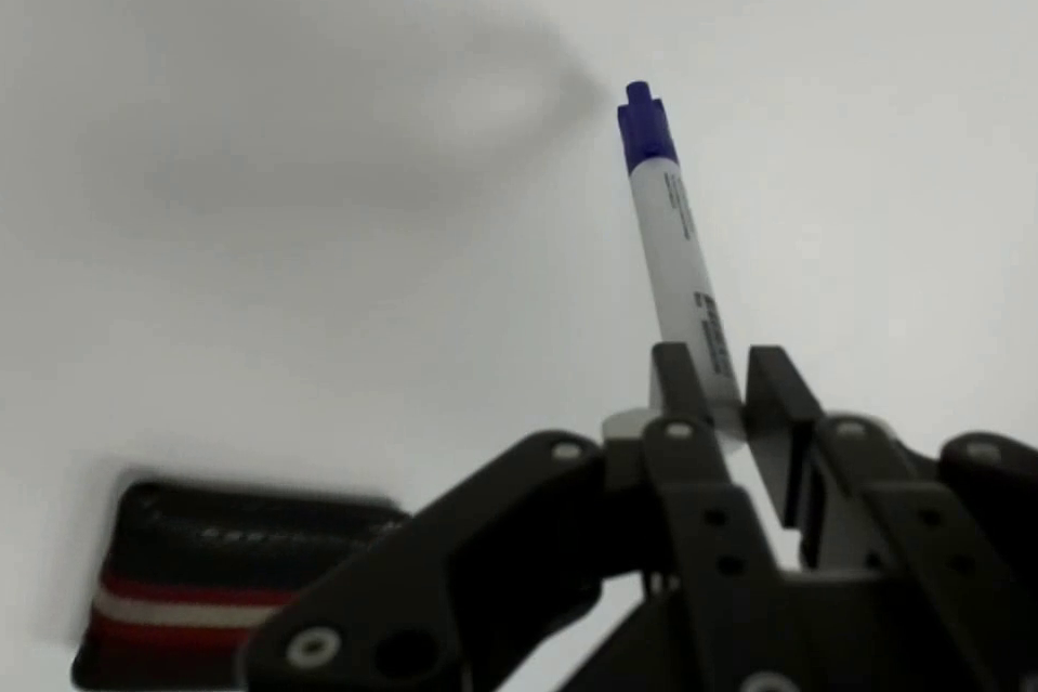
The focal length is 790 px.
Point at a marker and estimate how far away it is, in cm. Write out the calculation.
Position in the image: (685, 300)
Endpoints: (649, 269), (701, 254)
Size in pixels = √((701 − 649)² + (269 − 254)²) = 54 px
Real size ≈ 1.3 cm
Distance = focal length × real size ÷ size in pixels = 790 × 1.3 ÷ 54 = 19.0 cm
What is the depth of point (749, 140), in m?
0.311
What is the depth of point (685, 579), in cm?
8.7
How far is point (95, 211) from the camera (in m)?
0.247
